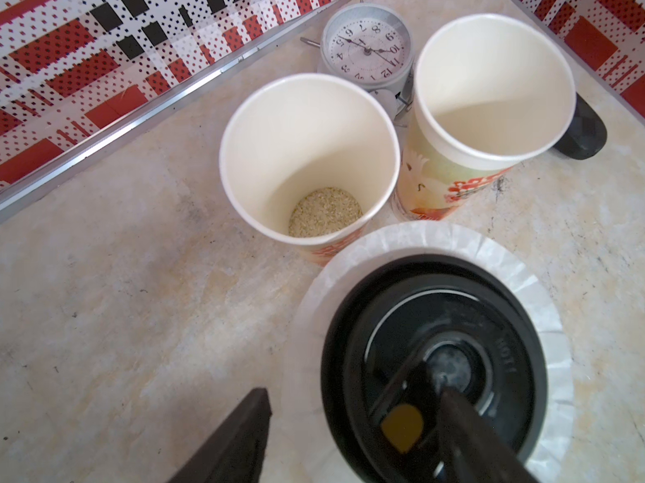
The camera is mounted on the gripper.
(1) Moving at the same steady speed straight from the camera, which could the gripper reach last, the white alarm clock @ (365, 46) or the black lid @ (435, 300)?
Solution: The white alarm clock.
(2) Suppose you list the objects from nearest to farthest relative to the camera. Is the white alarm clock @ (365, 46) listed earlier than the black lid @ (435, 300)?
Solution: No.
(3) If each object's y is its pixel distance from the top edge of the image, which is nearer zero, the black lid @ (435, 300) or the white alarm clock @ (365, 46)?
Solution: The white alarm clock.
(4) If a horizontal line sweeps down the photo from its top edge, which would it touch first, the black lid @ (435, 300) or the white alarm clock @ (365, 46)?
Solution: The white alarm clock.
